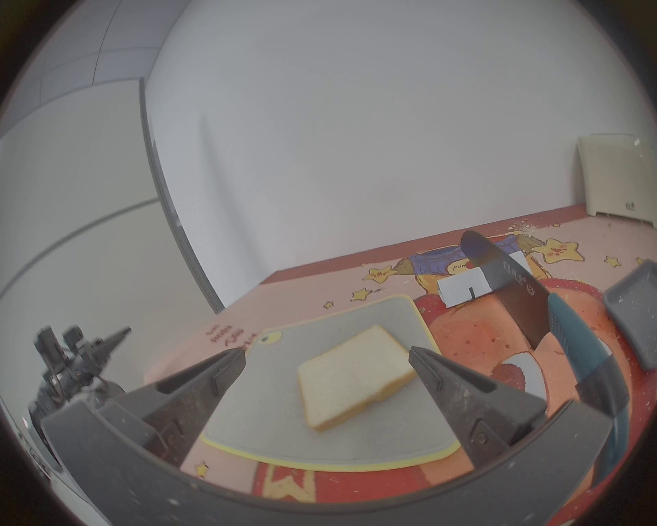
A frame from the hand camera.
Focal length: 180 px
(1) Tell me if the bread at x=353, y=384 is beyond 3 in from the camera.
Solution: Yep
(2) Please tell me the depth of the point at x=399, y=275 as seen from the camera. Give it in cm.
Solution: 29.6 cm
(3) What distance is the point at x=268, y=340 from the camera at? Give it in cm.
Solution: 26.8 cm
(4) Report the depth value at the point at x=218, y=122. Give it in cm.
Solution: 54.9 cm
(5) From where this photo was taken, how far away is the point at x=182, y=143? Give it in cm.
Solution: 71.7 cm
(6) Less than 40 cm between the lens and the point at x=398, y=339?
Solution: Yep
